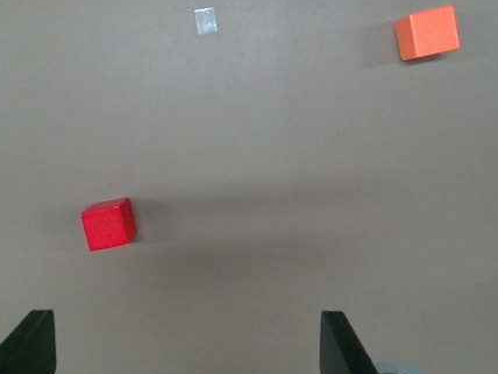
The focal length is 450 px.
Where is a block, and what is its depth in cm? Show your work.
Position in the image: (427, 32)
Endpoints: (422, 10), (432, 55)
Span in pixels = √((432 − 422)² + (55 − 10)²) = 46 px
Physical span ≈ 5.0 cm
Distance = focal length × physical span / span in pixels = 450 × 5.0 / 46 = 48.9 cm
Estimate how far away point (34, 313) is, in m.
0.151
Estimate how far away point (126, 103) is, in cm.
56.0
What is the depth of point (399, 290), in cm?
57.6
